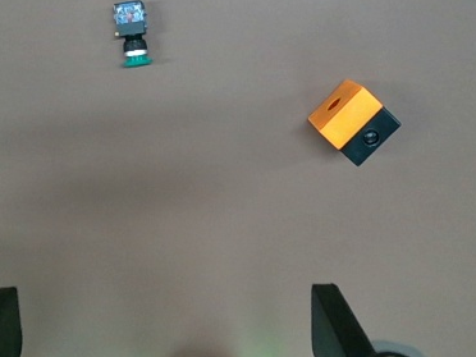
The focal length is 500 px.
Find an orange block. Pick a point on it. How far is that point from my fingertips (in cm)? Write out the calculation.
Where the fingertips would meet: at (166, 293), depth ≈ 16.4 cm
Orange block: at (351, 105), depth ≈ 56.8 cm
Forward = object depth − fingertip depth = 56.8 − 16.4 = 40.4 cm
Right of the fingertips ≈ 18.6 cm
Down from the fingertips ≈ -6.9 cm
Straight-line distance = √(forward² + right² + down²) = √(40.4² + 18.6² + (-6.9)²) = 45.0 cm
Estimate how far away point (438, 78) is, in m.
0.634
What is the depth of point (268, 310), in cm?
70.8
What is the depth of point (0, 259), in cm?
69.9
